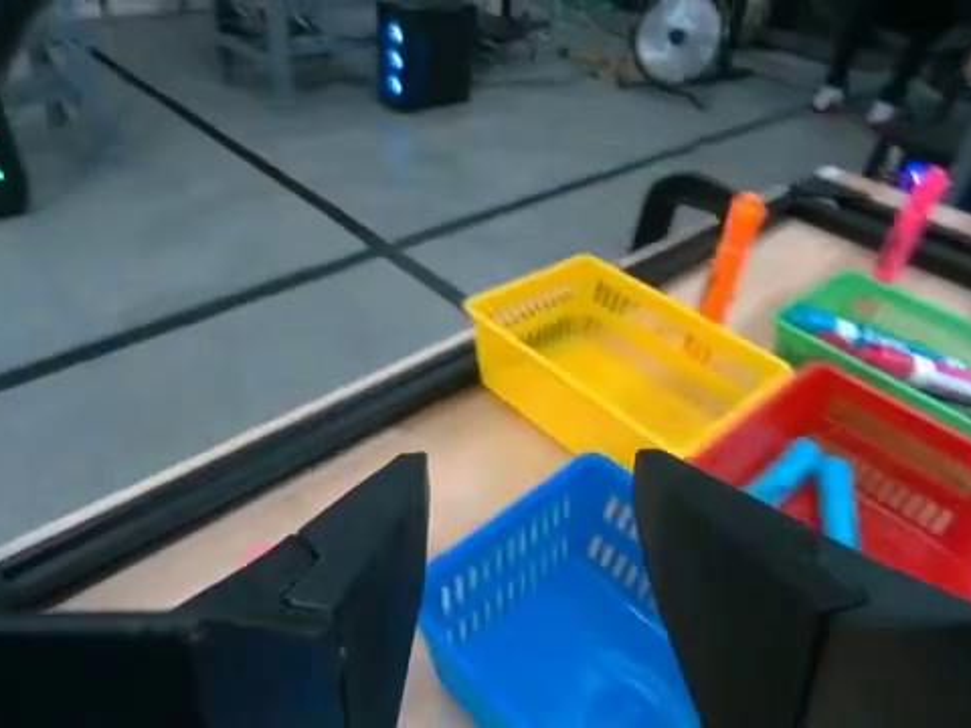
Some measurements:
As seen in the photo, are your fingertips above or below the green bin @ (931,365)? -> Below.
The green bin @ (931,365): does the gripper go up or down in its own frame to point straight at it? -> Down.
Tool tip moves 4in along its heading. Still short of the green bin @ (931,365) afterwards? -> Yes.
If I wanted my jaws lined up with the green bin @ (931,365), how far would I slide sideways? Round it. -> Right 24cm.
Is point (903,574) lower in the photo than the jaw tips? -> Yes.
